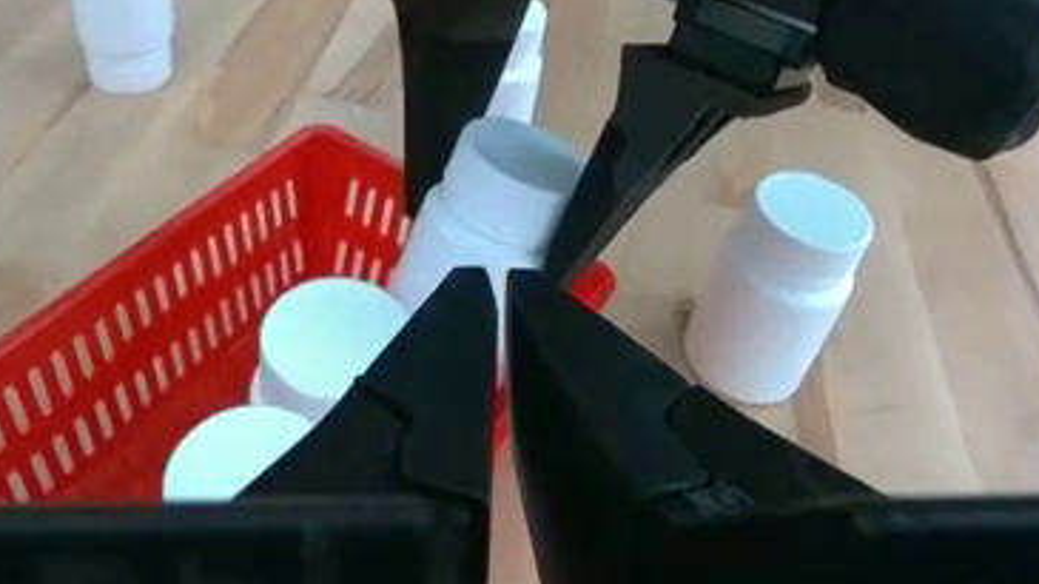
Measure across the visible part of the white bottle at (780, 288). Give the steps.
Real span ≈ 4.0 cm
Opposite edges: (715, 256), (837, 317)
Span in the image = √((837 − 715)² + (317 − 256)²) = 136 px
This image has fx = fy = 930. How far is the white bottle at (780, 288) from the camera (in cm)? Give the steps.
Depth = focal length × real span / span in the image = 930 × 4.0 / 136 = 27.4 cm
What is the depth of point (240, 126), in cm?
39.5
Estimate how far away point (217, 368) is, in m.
0.29
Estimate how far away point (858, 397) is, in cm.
31.4
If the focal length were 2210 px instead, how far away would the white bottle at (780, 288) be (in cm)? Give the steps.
Depth = focal length × real span / span in the image = 2210 × 4.0 / 136 = 65.0 cm
